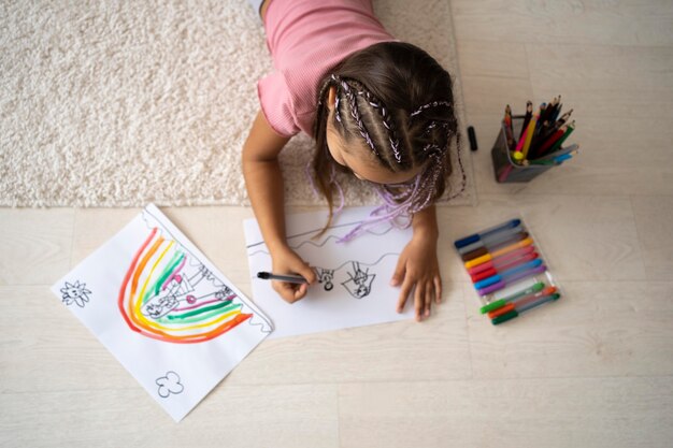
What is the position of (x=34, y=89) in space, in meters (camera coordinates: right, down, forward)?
(-0.51, -0.23, 0.73)

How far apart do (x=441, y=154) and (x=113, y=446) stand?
23.0 inches

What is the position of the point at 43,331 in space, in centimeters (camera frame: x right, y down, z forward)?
(-43, 16, 63)

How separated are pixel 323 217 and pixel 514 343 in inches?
14.1

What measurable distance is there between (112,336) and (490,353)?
0.57 m

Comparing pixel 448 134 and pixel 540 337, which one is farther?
pixel 540 337

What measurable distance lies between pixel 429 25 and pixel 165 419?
799mm

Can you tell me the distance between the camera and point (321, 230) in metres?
0.70

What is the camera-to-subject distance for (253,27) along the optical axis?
2.57 feet

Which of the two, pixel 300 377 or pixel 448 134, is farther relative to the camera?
pixel 300 377

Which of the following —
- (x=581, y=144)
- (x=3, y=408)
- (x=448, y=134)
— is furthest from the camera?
(x=581, y=144)

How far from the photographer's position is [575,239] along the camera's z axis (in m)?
0.73

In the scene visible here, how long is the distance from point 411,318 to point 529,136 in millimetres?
327

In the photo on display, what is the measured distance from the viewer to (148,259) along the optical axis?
0.67 m

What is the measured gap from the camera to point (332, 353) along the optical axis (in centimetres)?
65

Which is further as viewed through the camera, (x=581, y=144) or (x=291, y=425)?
(x=581, y=144)

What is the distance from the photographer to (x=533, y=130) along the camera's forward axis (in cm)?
64

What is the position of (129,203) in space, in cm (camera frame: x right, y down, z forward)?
(-33, -3, 68)

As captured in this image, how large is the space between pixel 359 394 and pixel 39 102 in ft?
2.30

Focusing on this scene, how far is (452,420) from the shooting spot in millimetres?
634

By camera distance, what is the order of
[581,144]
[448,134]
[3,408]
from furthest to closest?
[581,144], [3,408], [448,134]

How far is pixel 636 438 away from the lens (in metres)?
0.65

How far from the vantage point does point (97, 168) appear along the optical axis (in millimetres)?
697
